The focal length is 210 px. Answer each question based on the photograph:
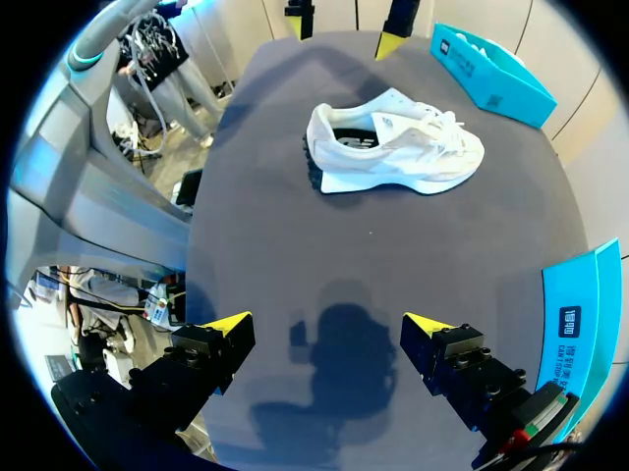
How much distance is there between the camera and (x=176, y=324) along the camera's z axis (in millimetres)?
683

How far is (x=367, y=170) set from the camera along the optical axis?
24.8cm

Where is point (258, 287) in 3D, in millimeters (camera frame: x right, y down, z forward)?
(-98, 65, 276)

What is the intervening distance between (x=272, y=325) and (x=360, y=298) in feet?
0.406

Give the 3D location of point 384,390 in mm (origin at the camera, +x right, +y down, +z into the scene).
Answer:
(76, 202, 220)

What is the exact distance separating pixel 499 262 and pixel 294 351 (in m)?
0.339

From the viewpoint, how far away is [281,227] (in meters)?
0.296

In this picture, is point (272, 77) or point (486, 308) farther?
point (272, 77)

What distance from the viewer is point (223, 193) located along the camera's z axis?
32.5 centimetres

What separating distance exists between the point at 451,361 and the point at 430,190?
274mm

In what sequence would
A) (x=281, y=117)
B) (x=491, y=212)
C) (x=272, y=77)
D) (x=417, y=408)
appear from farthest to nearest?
(x=272, y=77), (x=281, y=117), (x=491, y=212), (x=417, y=408)

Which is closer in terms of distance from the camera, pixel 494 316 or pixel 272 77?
pixel 494 316

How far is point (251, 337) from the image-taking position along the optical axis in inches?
4.13

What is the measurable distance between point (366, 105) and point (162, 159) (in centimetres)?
224.6

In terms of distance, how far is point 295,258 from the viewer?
0.924ft

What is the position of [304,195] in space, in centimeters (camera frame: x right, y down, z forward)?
(-3.6, -6.9, 30.6)

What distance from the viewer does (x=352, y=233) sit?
28.3cm

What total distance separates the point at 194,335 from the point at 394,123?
0.294 meters

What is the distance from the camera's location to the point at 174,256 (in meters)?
0.577

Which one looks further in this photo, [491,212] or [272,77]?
[272,77]

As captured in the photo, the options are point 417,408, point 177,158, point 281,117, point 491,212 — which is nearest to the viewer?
point 417,408

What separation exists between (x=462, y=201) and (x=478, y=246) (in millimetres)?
77

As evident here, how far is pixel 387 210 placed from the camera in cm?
28.7
